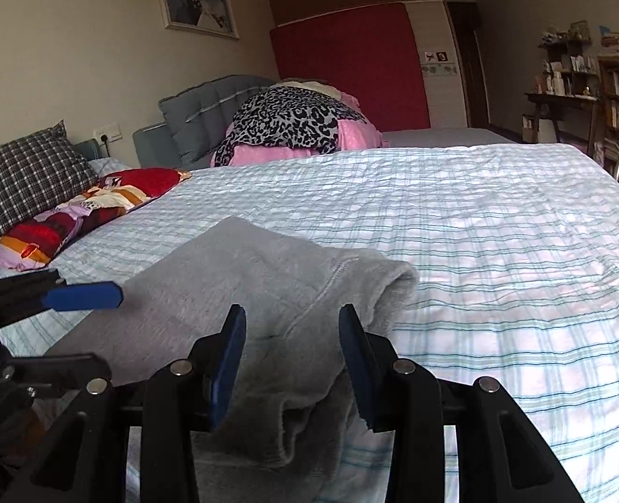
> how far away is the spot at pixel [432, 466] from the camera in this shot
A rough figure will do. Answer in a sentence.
The image puts the spot at pixel [432, 466] at a depth of 44 millimeters.
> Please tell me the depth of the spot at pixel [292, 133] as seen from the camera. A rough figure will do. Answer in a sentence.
From where the picture was taken, the spot at pixel [292, 133] is about 1143 millimeters away.
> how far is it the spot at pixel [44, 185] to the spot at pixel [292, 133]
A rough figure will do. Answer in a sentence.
The distance separating the spot at pixel [44, 185] and the spot at pixel [292, 133] is roughly 990 millimeters.
